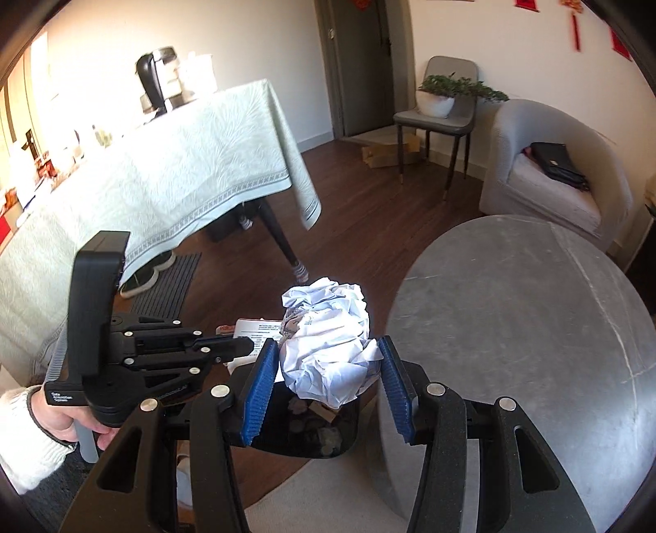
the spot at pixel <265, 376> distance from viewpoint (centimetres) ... 9.1
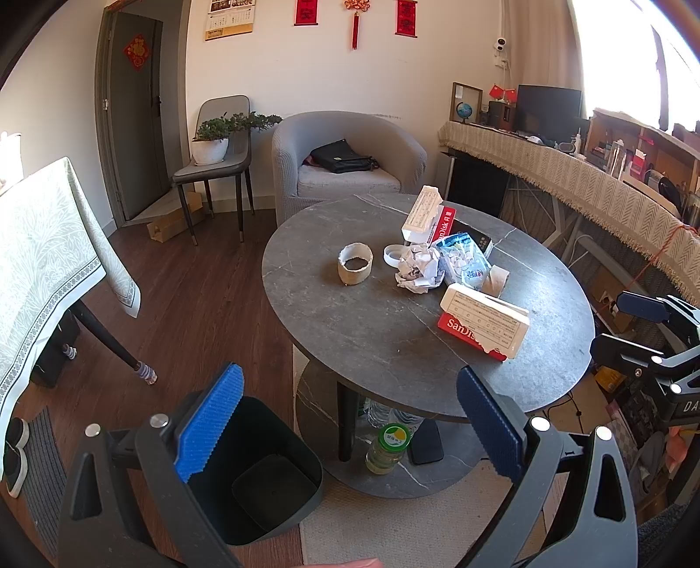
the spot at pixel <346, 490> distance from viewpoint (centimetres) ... 51.0
